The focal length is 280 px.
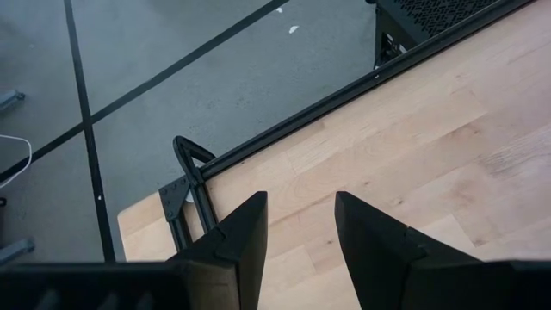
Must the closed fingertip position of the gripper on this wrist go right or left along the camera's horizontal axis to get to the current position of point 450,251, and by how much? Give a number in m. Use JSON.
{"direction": "right", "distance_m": 0.029}

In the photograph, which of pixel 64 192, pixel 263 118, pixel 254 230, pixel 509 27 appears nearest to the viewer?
pixel 254 230

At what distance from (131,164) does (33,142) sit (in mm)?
993

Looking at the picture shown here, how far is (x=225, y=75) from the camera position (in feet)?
5.393

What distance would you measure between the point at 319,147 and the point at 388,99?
12.7 cm

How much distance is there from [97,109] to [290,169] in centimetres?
197.2

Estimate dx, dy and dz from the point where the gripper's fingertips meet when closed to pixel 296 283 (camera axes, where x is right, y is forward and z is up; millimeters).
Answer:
(17, 285, -161)

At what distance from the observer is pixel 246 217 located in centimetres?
8.1

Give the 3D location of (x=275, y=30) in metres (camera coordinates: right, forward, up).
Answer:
(-0.015, 1.616, 0.738)

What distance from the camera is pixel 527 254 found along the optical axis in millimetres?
326

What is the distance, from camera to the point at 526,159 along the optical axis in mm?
351

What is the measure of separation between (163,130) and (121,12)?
116.4 centimetres

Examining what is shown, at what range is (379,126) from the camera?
16.45 inches

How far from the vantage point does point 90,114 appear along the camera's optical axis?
192.5cm

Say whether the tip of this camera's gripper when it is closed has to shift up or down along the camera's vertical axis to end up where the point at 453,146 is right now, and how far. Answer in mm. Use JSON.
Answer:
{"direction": "up", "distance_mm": 34}

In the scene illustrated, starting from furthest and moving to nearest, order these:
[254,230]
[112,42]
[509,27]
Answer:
[112,42]
[509,27]
[254,230]

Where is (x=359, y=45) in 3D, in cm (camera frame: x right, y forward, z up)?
(41.9, 142.1, 57.4)

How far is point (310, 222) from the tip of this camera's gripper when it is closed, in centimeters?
31.4

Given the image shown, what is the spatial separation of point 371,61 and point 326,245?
121.7cm

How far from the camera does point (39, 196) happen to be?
1.875 m

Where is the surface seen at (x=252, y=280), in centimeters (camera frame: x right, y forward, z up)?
(-0.7, 7.5, -3.3)

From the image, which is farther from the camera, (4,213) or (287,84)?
(4,213)

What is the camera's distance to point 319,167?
1.405 ft

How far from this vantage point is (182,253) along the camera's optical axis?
0.199 feet

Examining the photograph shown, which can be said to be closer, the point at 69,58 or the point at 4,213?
the point at 4,213

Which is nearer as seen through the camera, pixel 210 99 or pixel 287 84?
pixel 287 84

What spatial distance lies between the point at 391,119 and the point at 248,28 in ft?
4.913
